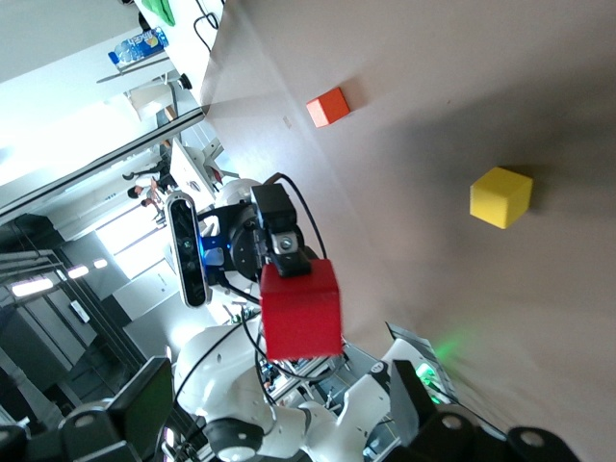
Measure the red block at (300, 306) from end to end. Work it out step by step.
Physical size ≈ 7.7 cm
Edges: (298, 276), (304, 357)
Size in pixels = √((304 - 298)² + (357 - 276)²) = 81 px
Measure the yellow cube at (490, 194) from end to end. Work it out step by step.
Physical size ≈ 7.5 cm
Edges: (470, 187), (528, 207)
Size in pixels = √((528 - 470)² + (207 - 187)²) = 61 px
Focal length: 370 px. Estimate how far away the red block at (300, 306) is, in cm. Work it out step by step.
Depth = focal length × physical size / size in pixels = 370 × 7.7 / 81 = 35.2 cm
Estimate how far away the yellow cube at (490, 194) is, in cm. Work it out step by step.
Depth = focal length × physical size / size in pixels = 370 × 7.5 / 61 = 45.5 cm
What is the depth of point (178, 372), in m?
0.722
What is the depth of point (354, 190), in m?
0.793
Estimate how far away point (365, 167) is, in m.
0.712
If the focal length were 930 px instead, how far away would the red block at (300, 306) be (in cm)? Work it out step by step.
Depth = focal length × physical size / size in pixels = 930 × 7.7 / 81 = 88.4 cm
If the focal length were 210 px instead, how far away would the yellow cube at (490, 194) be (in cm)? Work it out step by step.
Depth = focal length × physical size / size in pixels = 210 × 7.5 / 61 = 25.8 cm
